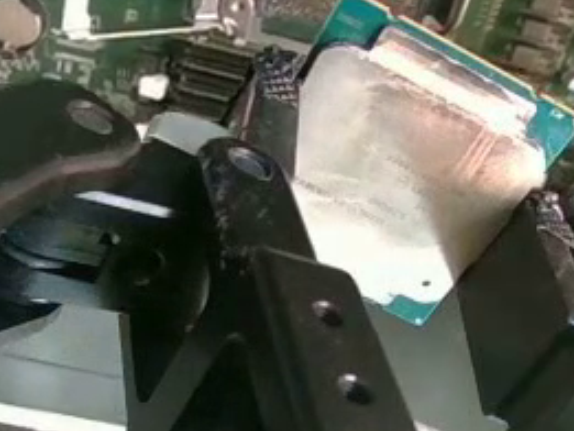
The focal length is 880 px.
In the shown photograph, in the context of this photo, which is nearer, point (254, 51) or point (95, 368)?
point (95, 368)

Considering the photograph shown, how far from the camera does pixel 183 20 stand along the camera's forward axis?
1.050ft

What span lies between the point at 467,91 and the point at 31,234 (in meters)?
0.071

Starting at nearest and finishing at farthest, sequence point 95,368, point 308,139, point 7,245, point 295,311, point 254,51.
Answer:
point 295,311 < point 7,245 < point 308,139 < point 95,368 < point 254,51

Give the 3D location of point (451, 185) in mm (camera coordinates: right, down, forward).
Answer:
(27, -5, 143)

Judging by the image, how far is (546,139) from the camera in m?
0.144

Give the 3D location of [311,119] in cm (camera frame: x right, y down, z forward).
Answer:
(0.4, -1.5, 13.7)

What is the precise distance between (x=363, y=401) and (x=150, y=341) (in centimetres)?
4.1

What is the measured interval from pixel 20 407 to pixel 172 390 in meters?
0.139

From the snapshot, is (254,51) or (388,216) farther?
(254,51)

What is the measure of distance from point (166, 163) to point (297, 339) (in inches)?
1.69

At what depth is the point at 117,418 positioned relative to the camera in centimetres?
23.2

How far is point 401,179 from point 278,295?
63 millimetres

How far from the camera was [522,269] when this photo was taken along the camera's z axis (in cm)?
13.7

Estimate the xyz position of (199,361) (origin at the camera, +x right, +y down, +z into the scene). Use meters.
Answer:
(-0.009, 0.016, 0.096)

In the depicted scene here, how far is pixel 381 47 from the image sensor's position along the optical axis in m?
0.137

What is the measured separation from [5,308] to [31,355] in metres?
0.152

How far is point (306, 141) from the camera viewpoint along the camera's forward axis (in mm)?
138

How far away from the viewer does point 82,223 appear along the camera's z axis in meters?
0.105

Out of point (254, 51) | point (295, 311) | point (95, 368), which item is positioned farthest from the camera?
point (254, 51)

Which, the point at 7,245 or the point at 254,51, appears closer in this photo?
the point at 7,245

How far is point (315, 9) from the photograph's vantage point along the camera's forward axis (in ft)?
1.014

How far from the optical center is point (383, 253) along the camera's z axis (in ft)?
0.486
